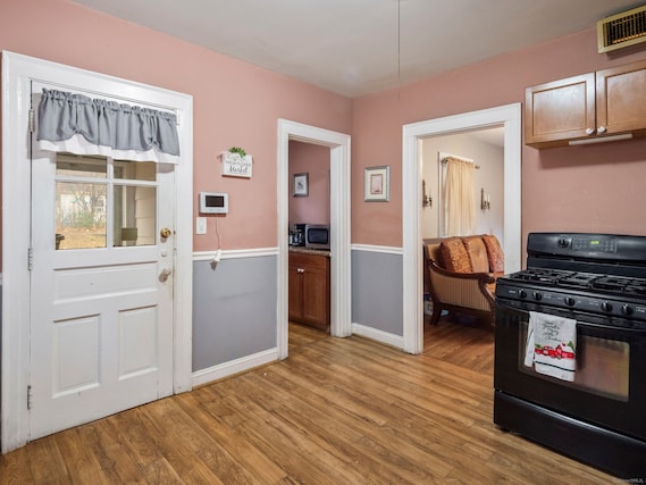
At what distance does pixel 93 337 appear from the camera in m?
2.26

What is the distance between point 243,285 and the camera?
304 cm

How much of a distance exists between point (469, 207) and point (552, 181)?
120 inches

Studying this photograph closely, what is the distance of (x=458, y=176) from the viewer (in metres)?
5.47

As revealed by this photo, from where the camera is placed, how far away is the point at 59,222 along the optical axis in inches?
83.9

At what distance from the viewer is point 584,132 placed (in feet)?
7.53

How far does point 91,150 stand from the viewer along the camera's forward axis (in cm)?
213

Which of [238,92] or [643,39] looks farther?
[238,92]

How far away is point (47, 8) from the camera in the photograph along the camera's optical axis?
6.74 feet

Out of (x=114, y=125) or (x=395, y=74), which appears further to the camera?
(x=395, y=74)

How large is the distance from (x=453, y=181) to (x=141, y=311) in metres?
4.45

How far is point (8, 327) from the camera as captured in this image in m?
1.95

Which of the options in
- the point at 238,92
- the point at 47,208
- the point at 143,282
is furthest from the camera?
the point at 238,92

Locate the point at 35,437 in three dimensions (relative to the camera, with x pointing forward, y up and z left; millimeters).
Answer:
(2050, -1111, 1636)

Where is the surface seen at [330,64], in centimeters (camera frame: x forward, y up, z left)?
(307, 147, -6)

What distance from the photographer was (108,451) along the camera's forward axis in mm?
1979

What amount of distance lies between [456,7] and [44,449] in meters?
3.46

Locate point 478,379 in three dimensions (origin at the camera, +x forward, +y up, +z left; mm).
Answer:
(2953, -1073, -1210)

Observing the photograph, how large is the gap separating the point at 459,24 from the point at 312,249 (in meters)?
2.60

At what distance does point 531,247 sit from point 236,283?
86.9 inches

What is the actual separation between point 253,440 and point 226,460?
0.21m

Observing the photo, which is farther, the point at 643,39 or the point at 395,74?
the point at 395,74

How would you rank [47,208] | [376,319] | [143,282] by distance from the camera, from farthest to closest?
[376,319]
[143,282]
[47,208]
